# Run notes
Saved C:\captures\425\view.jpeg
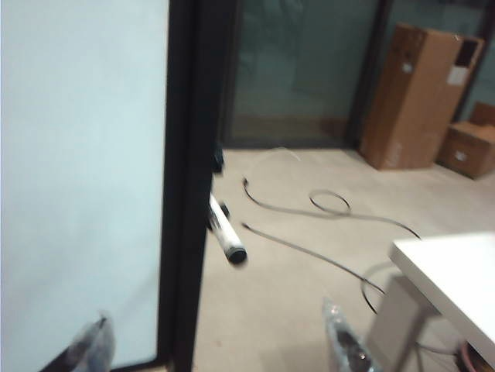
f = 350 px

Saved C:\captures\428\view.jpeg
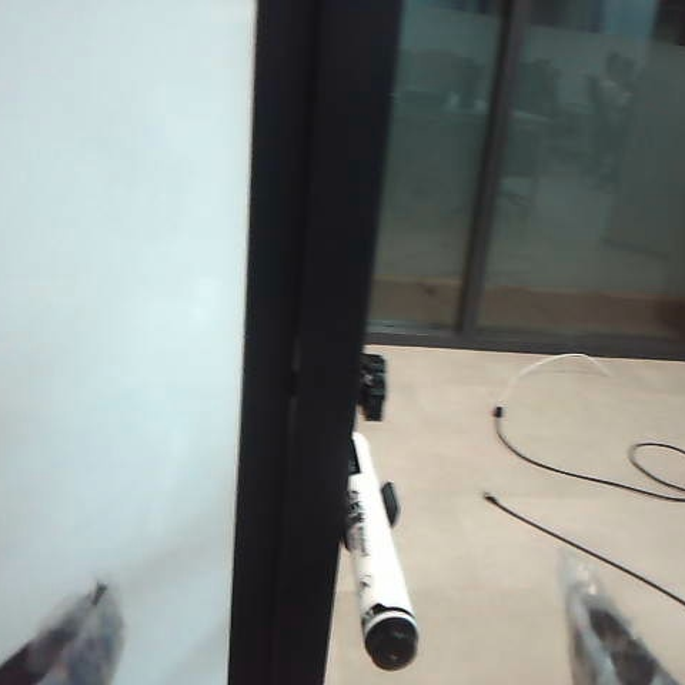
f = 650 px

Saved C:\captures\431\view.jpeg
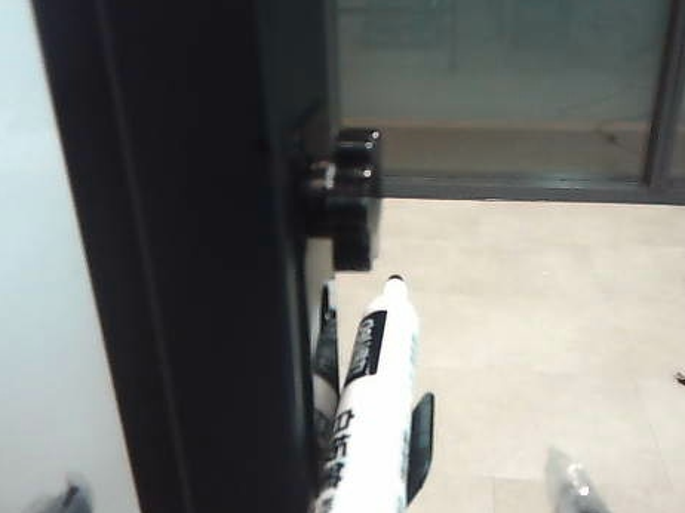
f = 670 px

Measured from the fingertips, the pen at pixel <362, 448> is 2 cm away.
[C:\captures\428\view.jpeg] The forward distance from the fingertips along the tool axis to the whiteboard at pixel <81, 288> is 10 cm.
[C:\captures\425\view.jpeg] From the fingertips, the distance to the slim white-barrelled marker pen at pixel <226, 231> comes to 18 cm.
